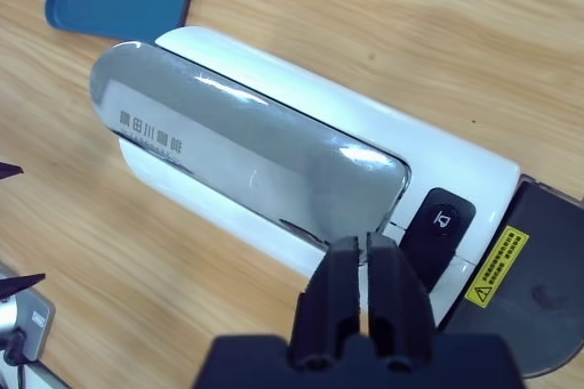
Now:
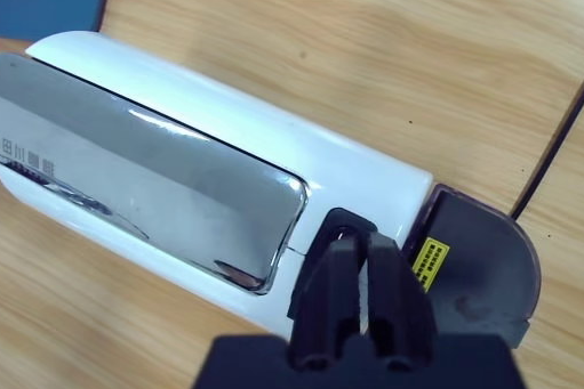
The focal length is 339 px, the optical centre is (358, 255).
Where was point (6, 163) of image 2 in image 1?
[134, 141]
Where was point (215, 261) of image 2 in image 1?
[320, 233]
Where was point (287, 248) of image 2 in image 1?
[389, 222]
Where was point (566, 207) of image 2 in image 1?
out of view
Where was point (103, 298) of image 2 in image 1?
[171, 278]
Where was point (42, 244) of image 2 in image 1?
[119, 226]
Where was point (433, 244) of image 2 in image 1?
[512, 233]
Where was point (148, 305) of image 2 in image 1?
[211, 287]
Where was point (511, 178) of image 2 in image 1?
[575, 180]
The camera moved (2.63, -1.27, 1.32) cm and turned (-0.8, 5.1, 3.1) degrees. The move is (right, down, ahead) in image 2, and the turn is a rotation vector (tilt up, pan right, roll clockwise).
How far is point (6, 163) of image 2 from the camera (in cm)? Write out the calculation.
In image 1: (134, 141)
Lens distortion: too large to triangulate
Estimated depth ≈ 14.8 cm
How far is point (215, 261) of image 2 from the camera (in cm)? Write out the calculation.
In image 1: (320, 233)
Lens distortion: small
With the camera's turn undone = (320, 233) rotated by (0.8, -5.1, -3.1) degrees = (288, 231)
Shift in x = 288 - 215 = 73 px
Pixels from centre = 288 - 358 = -70 px
Depth = (focal length · move right - pixels from centre · move ahead) / shift = (339 · 2.63 - (-70) · 1.32) / 73 = (891.57 - (-92.4)) / 73 = 983.97 / 73 = 13.5 cm
